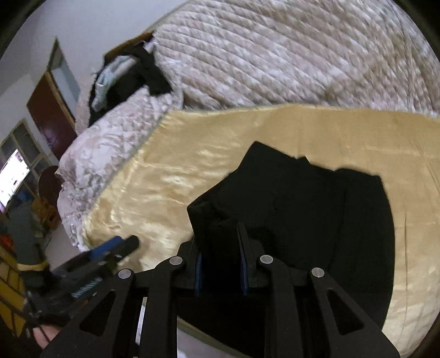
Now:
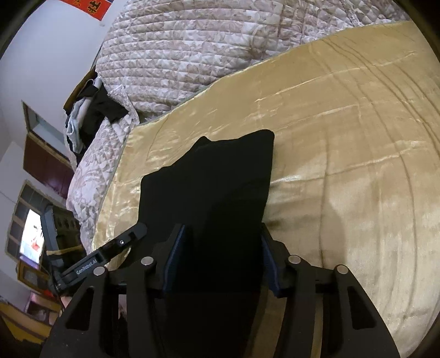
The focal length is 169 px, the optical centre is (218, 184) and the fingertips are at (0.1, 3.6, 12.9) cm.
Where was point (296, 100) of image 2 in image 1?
[380, 160]
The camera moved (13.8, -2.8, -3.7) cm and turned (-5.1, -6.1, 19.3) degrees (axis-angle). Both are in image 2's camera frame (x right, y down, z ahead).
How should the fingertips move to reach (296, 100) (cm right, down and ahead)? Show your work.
Same point in image 1: (380, 160)
Lens distortion: too large to triangulate
Depth ≈ 17.0 cm
Right of the camera ≈ 9.3 cm
Down from the camera ≈ -10.1 cm
From the fingertips = (right, down, depth) − fingertips = (9.3, -10.1, 17.0) − (0.1, 3.6, 12.9) = (9.2, -13.7, 4.1) cm
Between the fingers? no
